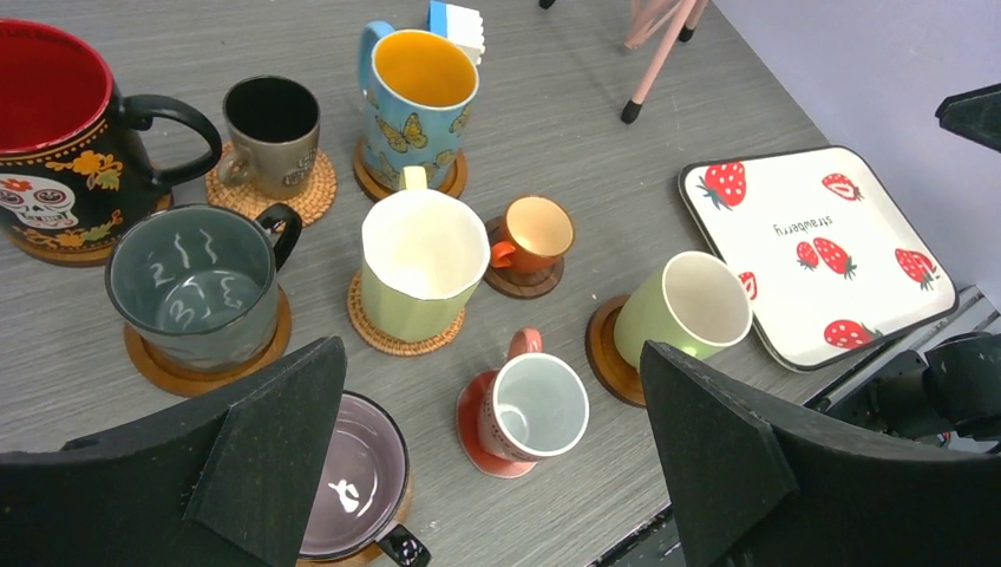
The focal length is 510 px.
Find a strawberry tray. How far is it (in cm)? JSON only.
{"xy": [804, 225], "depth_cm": 64.1}
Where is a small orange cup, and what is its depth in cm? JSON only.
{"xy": [532, 245], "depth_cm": 42.8}
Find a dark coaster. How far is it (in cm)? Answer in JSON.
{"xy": [523, 286], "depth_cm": 47.1}
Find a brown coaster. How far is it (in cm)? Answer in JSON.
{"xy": [175, 378], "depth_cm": 35.0}
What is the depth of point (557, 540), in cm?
38.9
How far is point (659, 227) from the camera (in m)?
0.57
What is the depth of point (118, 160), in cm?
32.8
